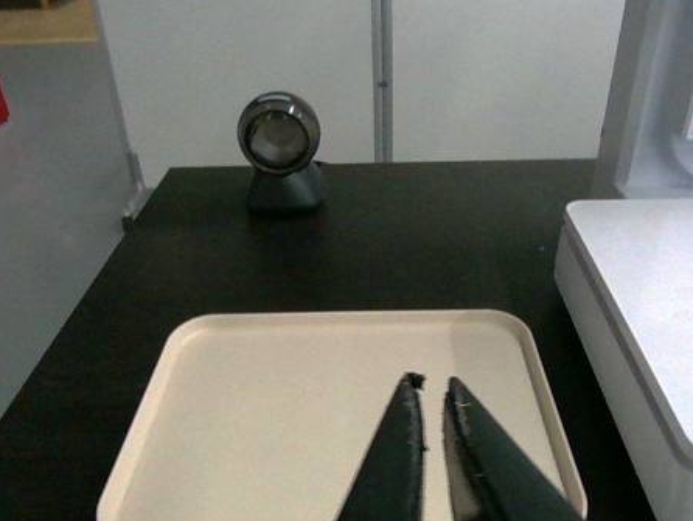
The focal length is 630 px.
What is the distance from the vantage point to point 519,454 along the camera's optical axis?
0.254 ft

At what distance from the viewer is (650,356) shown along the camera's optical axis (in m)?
0.370

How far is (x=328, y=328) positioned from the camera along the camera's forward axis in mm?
547

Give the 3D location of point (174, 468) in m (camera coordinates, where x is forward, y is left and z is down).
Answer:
(0.431, 0.117, 0.142)

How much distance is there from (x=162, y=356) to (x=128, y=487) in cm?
11.7

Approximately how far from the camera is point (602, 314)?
17.31 inches

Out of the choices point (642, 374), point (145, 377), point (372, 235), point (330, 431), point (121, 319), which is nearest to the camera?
point (642, 374)

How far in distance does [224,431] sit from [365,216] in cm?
32.7

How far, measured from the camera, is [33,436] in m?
0.464

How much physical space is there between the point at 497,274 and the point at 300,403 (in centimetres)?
24.2

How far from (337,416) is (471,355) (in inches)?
4.82

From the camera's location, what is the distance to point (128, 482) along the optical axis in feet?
1.385

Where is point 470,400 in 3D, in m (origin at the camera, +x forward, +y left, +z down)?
(0.090, -0.018, 0.020)

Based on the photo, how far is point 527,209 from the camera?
0.711m

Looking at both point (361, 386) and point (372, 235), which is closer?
point (361, 386)

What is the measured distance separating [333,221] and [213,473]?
13.61 inches

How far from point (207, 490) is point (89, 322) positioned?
0.232 meters

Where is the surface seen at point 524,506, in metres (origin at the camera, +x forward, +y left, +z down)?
(0.070, -0.020, 0.028)

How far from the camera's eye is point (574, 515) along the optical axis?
69 millimetres

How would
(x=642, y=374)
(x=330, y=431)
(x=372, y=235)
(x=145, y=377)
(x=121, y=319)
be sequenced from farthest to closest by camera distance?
1. (x=372, y=235)
2. (x=121, y=319)
3. (x=145, y=377)
4. (x=330, y=431)
5. (x=642, y=374)

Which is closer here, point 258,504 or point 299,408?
point 258,504

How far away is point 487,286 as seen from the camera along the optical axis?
589 mm

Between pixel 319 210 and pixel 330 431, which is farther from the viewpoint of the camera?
pixel 319 210
